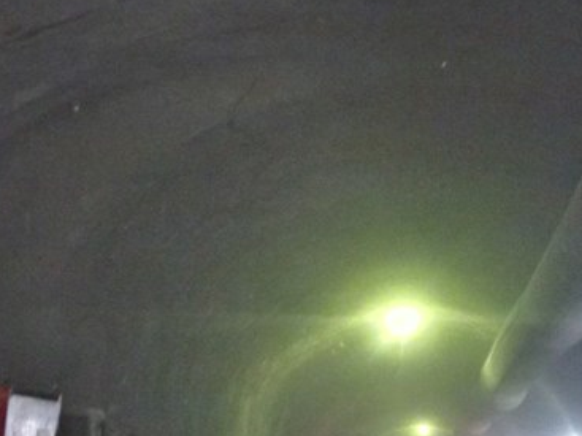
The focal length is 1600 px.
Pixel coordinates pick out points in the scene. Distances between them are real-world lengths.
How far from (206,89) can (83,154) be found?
81.0 inches

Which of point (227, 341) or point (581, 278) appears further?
point (227, 341)

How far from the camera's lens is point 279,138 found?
812 inches

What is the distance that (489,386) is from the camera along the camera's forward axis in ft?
140

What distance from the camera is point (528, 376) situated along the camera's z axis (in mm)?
37329

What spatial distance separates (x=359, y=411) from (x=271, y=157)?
1449 inches

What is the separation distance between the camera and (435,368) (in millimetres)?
47567

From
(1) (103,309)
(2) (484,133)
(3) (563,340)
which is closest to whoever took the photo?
(2) (484,133)

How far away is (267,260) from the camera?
2816 cm

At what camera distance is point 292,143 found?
68.7 ft

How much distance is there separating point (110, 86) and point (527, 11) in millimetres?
4583

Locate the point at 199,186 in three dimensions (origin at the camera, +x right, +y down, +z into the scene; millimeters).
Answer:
(-1253, -429, 22029)

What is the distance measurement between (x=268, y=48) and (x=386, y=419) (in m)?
45.4

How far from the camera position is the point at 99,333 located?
82.1 ft

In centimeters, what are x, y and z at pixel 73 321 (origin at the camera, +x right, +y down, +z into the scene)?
(-318, 151, 2357)

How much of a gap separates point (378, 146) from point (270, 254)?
22.0 feet

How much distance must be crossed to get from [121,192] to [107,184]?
1.78ft

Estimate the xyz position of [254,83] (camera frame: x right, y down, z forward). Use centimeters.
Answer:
(-40, -150, 1805)

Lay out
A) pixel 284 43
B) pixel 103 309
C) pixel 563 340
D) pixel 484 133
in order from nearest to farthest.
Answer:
pixel 284 43, pixel 484 133, pixel 103 309, pixel 563 340

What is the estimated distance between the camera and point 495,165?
2212 centimetres

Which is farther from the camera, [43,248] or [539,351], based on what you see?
[539,351]

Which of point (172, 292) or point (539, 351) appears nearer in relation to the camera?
point (172, 292)

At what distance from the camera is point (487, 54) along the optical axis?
17.1m
